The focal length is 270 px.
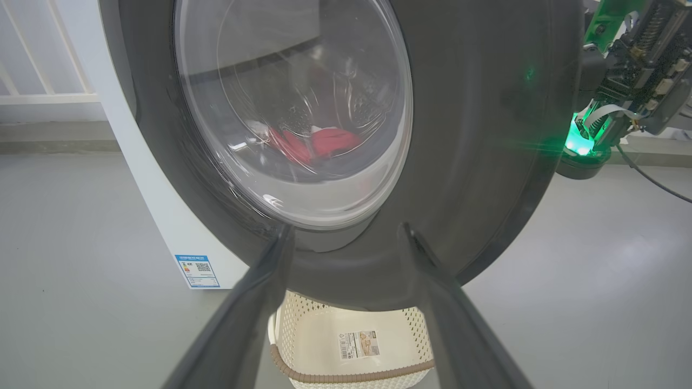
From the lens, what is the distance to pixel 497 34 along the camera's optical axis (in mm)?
124

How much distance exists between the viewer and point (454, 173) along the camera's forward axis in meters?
0.167

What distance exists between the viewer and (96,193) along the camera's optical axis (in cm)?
90.7

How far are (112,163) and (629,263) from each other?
1.823 meters

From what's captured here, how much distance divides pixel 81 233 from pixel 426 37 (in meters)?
1.049

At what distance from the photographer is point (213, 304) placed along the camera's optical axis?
1.900ft

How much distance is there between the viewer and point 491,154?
0.151m

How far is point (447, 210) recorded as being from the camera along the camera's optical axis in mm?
181

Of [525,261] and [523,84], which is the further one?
[525,261]

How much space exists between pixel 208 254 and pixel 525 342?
0.663m

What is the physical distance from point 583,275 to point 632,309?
0.383ft

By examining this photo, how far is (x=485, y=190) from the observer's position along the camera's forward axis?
0.532 ft

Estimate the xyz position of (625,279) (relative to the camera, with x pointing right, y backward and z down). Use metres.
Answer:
(0.731, -0.650, 0.236)

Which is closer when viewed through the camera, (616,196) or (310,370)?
(310,370)

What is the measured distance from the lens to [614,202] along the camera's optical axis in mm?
933

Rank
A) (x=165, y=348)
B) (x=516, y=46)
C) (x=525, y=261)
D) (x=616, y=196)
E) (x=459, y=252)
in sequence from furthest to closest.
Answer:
(x=616, y=196) > (x=525, y=261) > (x=165, y=348) > (x=459, y=252) > (x=516, y=46)

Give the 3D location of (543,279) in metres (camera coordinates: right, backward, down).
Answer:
(0.502, -0.655, 0.230)

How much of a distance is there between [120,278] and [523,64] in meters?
0.865

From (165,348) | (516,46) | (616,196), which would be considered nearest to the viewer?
(516,46)

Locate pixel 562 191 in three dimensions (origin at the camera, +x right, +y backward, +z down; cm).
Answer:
(83.7, -99.2, 1.1)

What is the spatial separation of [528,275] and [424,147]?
2.262ft

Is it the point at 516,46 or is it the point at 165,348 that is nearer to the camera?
the point at 516,46

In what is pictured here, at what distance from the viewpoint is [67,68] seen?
928 millimetres
